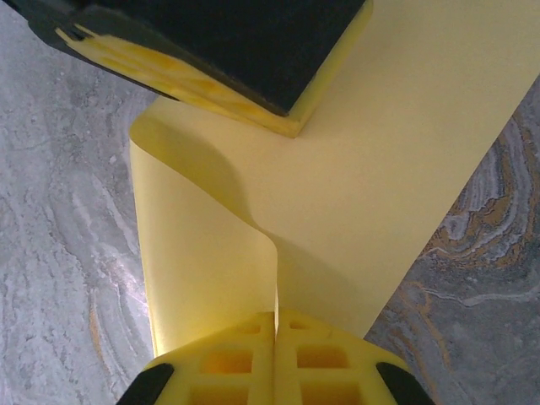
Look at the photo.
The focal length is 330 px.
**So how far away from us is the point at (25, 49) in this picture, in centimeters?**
12.7

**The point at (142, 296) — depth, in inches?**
4.3

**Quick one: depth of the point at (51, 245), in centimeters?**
11.6

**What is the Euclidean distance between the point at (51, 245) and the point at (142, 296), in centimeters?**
3.9

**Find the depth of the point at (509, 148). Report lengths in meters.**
0.096

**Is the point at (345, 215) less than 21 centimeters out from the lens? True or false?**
True.

